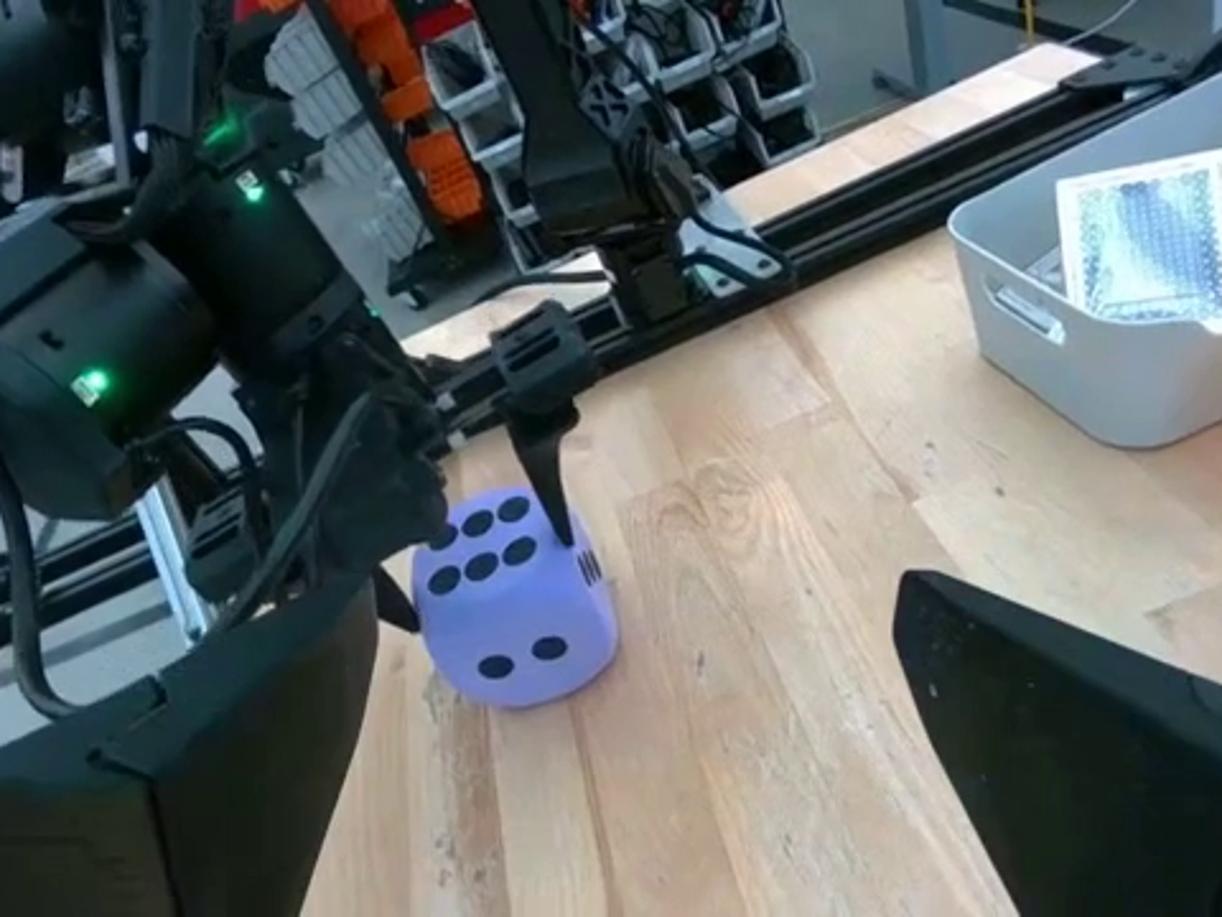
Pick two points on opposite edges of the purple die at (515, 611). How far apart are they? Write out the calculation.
Real span ≈ 10.4 cm
Endpoints: (478, 498), (545, 701)
Span in the image = √((545 − 478)² + (701 − 498)²) = 214 px
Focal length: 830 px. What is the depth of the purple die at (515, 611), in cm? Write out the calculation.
Distance from the camera = focal length × real span ÷ span in the image = 830 × 10.4 ÷ 214 = 40.3 cm
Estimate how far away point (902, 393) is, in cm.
46.0
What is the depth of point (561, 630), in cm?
37.8
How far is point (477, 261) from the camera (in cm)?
260.6
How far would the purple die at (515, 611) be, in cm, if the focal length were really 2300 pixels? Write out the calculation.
Distance from the camera = focal length × real span ÷ span in the image = 2300 × 10.4 ÷ 214 = 111.8 cm
